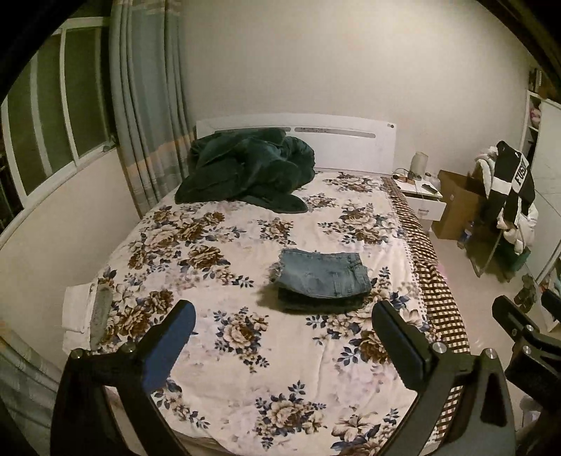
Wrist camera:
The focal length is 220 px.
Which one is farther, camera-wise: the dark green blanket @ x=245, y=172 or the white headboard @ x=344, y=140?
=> The white headboard
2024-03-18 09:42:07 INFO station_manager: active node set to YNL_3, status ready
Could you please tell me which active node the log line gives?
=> YNL_3
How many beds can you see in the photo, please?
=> There is one bed in the photo.
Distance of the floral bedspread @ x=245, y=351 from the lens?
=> 0.66m
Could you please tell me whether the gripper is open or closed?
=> The gripper is open, with its two fingers spread apart.
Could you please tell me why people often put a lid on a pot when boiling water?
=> A lid keeps heat in, so the water boils faster.
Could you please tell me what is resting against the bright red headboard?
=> The headboard is white, not red; a dark green bundle of fabric rests near it.
